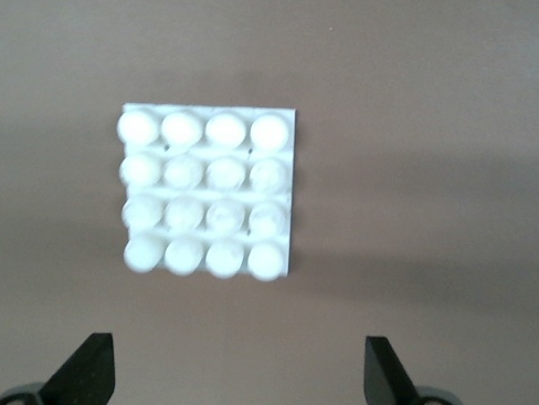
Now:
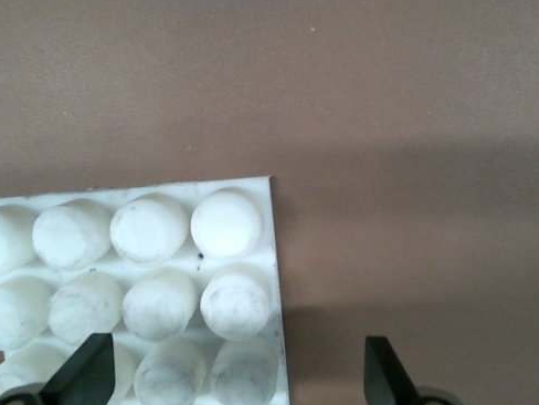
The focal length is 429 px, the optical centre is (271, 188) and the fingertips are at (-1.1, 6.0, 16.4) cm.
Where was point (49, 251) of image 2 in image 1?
[172, 135]
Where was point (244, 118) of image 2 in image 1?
[284, 74]
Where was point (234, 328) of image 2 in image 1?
[268, 187]
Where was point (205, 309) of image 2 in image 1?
[252, 177]
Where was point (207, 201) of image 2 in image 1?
[260, 118]
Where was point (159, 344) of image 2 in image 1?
[224, 194]
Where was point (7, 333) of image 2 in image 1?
[141, 178]
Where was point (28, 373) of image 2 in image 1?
[150, 203]
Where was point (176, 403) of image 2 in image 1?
[229, 229]
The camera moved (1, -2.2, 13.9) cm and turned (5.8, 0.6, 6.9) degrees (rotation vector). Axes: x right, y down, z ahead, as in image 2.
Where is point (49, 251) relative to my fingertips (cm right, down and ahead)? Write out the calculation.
In image 1: (172, 135)
Lens distortion: small
With the camera's turn undone = (172, 135) rotated by (-5.8, -0.6, -6.9) degrees = (165, 191)
Parallax in x = 165 - 49 = 116 px
Pixels from centre = 165 - 271 = -106 px
Depth = (focal length * move right - pixels from centre * move ahead) / parallax = (429 * 1 - (-106) * 13.9) / 116 = (429 - (-1473.4)) / 116 = 1902.4 / 116 = 16.4 cm
Right of the camera = (x - centre x) * depth / focal length = (49 - 271) * 16.4 / 429 = -8.5 cm
Down from the camera = (y - centre y) * depth / focal length = (251 - 188) * 16.4 / 429 = 2.4 cm
Offset = (right, down, depth) - fingertips = (-8.5, 2.4, 16.4) - (-1.1, 6.0, 16.4) = (-7.4, -3.6, 0.0) cm
Would closing now pinch that exact spot? no
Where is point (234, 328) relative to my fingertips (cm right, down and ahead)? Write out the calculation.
In image 1: (268, 187)
Lens distortion: small
With the camera's turn undone = (268, 187) rotated by (-5.8, -0.6, -6.9) degrees = (266, 231)
Parallax in y = 231 - 328 = -97 px
Pixels from centre = 231 - 188 = 43 px
Depth = (focal length * move down - pixels from centre * move ahead) / parallax = (429 * (-2.2) - 43 * 13.9) / (-97) = (-943.8 - 597.7) / (-97) = -1541.5 / (-97) = 15.9 cm
Right of the camera = (x - centre x) * depth / focal length = (234 - 271) * 15.9 / 429 = -1.4 cm
Down from the camera = (y - centre y) * depth / focal length = (328 - 188) * 15.9 / 429 = 5.2 cm
Offset = (right, down, depth) - fingertips = (-1.4, 5.2, 15.9) - (-1.1, 6.0, 16.4) = (-0.3, -0.8, -0.5) cm
Would closing now pinch that exact spot? yes
